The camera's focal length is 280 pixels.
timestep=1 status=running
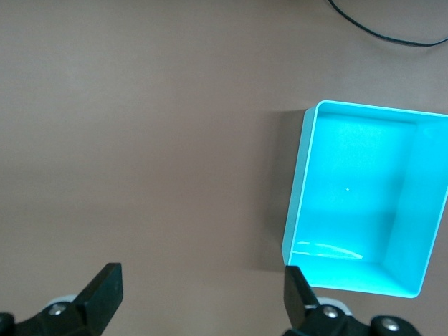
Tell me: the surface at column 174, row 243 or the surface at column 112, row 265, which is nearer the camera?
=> surface at column 112, row 265
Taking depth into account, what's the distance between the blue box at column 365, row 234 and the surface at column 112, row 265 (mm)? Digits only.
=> 565
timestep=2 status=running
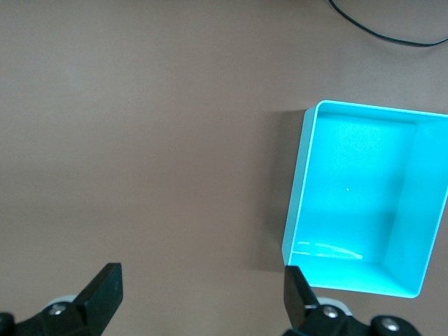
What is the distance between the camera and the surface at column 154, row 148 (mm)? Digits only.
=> 552
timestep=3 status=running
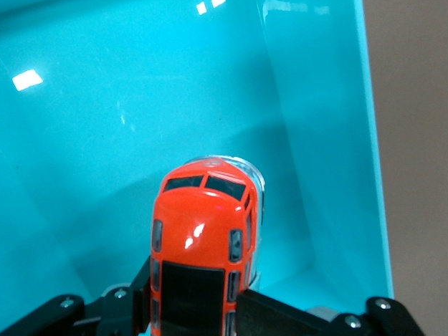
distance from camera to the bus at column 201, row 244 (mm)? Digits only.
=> 113
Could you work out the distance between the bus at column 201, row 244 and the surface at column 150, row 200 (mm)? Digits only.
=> 138
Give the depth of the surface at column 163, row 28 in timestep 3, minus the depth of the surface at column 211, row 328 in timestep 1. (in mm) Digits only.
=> -418
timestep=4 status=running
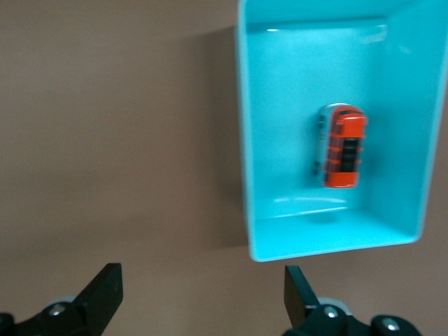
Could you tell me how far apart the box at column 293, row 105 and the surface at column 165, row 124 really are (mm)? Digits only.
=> 193
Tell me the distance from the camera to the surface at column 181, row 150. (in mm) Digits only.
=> 419
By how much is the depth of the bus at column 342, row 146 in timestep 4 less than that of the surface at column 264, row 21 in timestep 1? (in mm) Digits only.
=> 126
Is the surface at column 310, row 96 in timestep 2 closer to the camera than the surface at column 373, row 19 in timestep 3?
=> No.
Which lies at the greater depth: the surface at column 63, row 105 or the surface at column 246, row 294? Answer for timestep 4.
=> surface at column 246, row 294
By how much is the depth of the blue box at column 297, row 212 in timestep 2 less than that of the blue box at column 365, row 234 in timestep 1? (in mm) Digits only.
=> 111
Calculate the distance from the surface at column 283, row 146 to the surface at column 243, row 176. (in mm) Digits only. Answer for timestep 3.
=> 133
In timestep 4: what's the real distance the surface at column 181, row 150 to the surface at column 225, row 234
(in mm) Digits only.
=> 163
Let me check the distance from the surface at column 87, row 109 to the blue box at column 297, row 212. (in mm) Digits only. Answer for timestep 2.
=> 440
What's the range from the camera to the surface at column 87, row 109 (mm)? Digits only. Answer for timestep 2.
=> 541
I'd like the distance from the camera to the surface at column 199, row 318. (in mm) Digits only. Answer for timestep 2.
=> 619
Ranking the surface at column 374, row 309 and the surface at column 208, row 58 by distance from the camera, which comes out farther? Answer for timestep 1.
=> surface at column 374, row 309
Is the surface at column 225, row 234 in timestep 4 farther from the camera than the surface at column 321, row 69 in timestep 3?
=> Yes.
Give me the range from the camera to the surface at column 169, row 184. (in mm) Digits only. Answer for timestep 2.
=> 565
